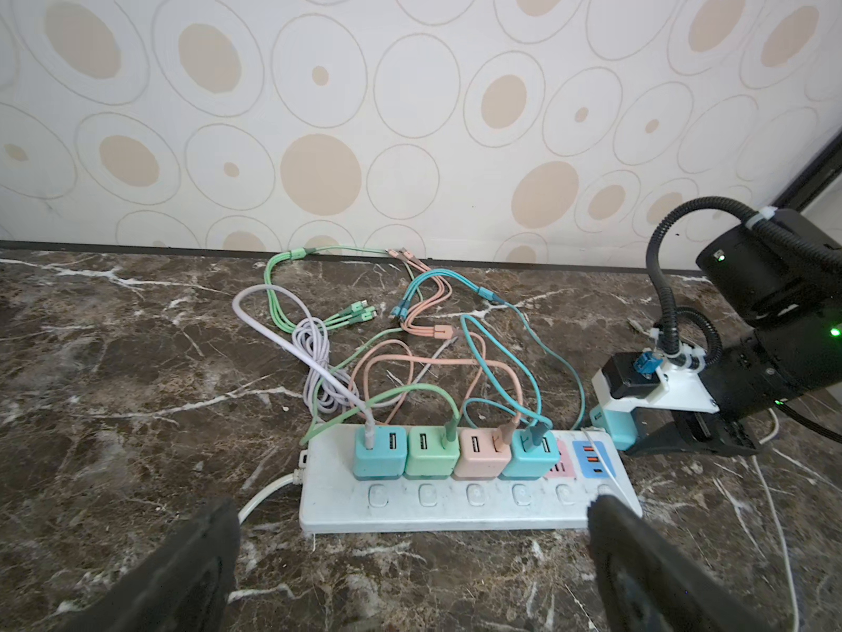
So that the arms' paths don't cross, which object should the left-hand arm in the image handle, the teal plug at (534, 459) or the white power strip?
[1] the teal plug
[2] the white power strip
[2] the white power strip

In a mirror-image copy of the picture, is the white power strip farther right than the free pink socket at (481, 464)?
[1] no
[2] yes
[2] yes

